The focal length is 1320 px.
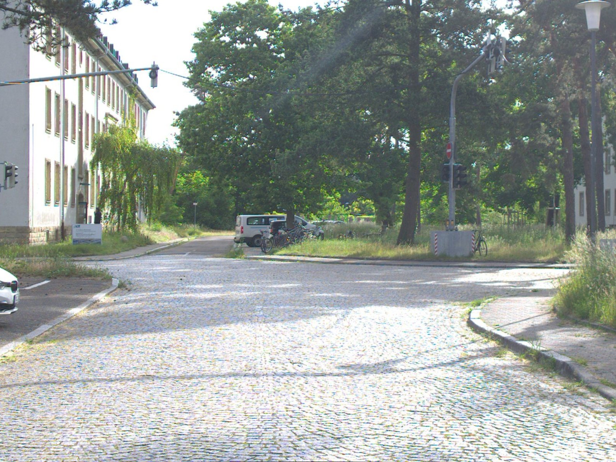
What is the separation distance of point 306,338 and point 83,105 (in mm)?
56228

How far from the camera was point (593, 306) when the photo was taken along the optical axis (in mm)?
18536

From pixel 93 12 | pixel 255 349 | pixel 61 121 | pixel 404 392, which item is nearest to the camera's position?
pixel 404 392

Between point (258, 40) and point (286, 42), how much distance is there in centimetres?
161

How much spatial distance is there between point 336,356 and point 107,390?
3.83 meters

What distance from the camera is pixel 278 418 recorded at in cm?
1018

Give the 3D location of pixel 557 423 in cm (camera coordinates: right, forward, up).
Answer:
(195, 1032, -149)

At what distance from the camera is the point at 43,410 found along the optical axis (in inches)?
423

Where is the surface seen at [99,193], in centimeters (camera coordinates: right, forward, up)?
(-1250, 7907, 223)

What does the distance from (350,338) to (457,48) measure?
33.4m

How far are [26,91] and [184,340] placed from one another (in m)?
43.5

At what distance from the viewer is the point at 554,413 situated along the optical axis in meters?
10.9

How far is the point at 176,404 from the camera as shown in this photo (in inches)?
437

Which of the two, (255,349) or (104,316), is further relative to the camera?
(104,316)

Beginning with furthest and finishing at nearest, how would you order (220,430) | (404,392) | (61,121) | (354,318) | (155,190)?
(155,190)
(61,121)
(354,318)
(404,392)
(220,430)

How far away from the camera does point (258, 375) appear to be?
1305 centimetres

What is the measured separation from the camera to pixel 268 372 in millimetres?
13314

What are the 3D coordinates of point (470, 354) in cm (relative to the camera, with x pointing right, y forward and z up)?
(194, 1584, -147)

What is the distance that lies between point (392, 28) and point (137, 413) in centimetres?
4289

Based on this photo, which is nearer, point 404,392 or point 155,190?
point 404,392

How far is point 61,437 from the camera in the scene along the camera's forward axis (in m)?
9.42

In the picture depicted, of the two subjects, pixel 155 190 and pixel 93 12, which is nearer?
pixel 93 12

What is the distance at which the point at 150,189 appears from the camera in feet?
254
